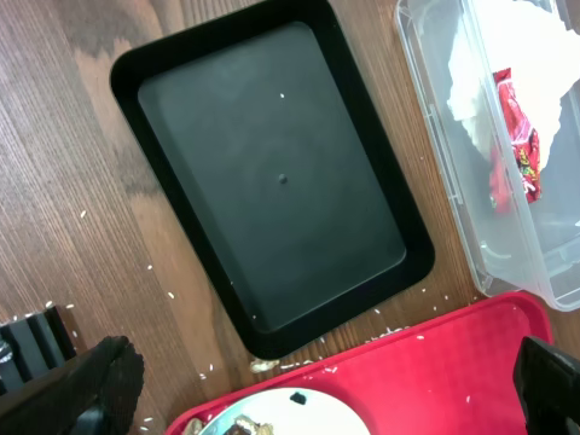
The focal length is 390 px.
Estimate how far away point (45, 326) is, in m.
0.308
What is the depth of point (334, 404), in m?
0.373
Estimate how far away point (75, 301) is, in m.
0.325
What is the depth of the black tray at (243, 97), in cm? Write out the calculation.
Physical span ≈ 28.1 cm
Opposite edges: (208, 23), (355, 316)
Apparent span = √((355 - 208)² + (316 - 23)²) = 328 px
Depth = focal length · physical span / apparent span = 390 · 28.1 / 328 = 33.4 cm
